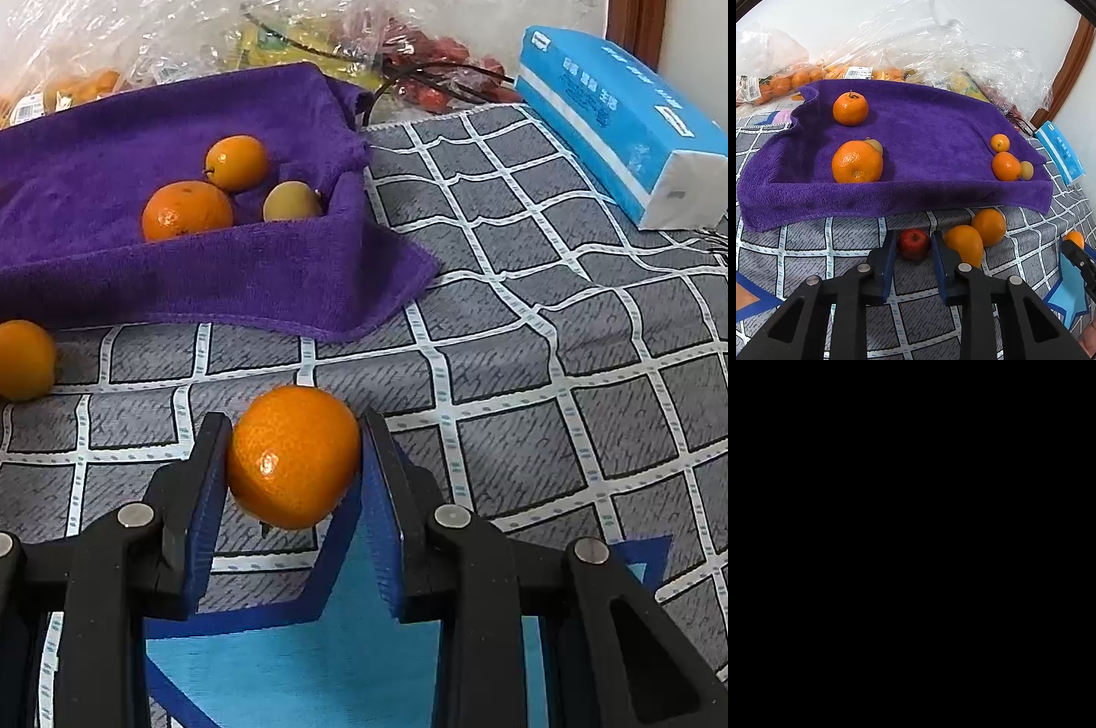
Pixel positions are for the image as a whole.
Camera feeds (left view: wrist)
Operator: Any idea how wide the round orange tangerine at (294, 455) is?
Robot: 1.2 inches
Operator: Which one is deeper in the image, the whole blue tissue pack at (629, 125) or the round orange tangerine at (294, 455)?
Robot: the whole blue tissue pack
